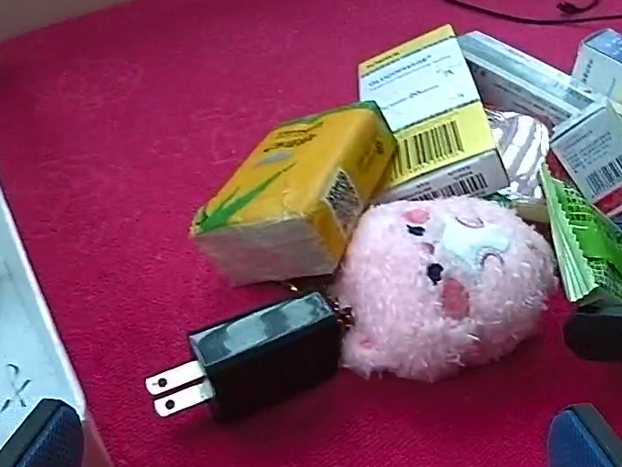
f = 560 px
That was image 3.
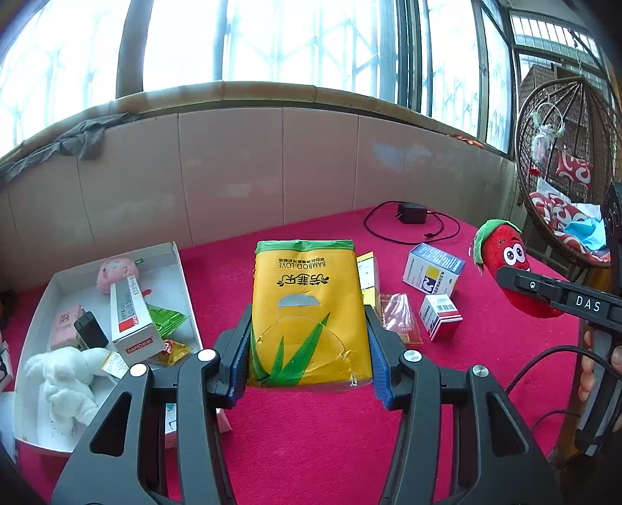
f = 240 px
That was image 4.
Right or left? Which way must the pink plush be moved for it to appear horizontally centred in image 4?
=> right
